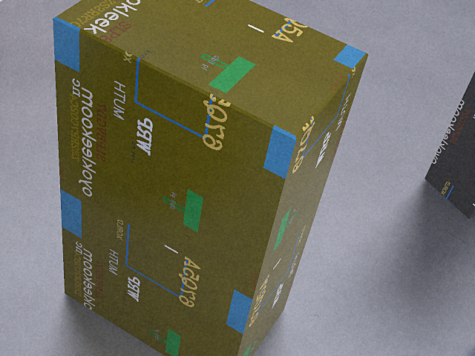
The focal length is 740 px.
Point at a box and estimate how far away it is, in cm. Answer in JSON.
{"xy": [193, 162], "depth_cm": 26.0}
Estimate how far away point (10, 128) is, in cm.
44.6
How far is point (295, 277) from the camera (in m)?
0.40
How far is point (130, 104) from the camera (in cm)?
25.9
